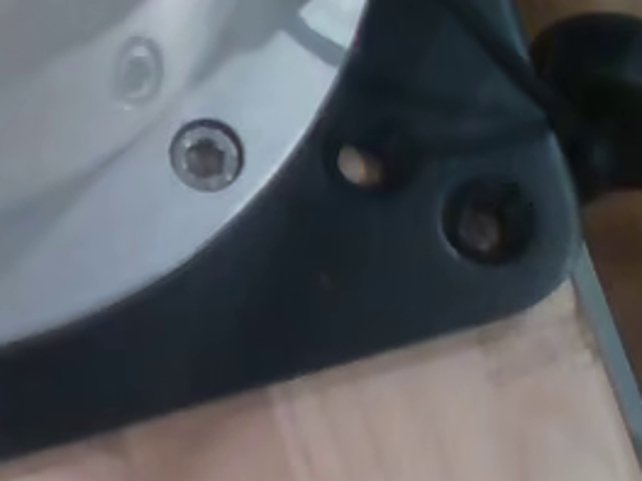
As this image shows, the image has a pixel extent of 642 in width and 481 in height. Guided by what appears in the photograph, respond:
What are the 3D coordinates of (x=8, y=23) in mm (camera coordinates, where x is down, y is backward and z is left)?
(-20, -134, 28)

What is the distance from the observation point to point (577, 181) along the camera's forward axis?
0.20 meters

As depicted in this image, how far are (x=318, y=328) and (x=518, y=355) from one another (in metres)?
0.03

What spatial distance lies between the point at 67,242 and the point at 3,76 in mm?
35

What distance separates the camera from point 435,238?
0.19 metres

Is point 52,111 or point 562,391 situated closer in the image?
point 52,111

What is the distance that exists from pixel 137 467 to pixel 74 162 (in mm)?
40

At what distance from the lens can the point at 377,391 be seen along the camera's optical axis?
0.632 ft

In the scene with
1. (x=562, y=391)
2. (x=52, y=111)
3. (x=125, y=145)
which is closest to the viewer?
(x=52, y=111)

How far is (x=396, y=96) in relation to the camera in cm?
19.8

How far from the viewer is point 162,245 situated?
0.18m

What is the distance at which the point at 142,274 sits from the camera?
175 millimetres

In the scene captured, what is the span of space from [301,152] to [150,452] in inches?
1.69

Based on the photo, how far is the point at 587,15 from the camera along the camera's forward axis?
20.2cm

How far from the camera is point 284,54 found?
18.3 cm

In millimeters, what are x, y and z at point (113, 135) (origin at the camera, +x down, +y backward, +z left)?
(-12, -172, 24)

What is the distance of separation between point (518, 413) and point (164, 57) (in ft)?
0.22

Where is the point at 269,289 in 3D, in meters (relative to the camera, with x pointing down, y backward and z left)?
(0.006, -0.188, 0.006)

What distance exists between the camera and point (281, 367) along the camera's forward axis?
18.7 cm

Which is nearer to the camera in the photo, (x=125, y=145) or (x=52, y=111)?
(x=52, y=111)

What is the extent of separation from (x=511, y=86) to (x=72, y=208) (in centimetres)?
6.2

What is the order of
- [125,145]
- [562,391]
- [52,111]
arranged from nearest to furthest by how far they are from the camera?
[52,111] → [125,145] → [562,391]
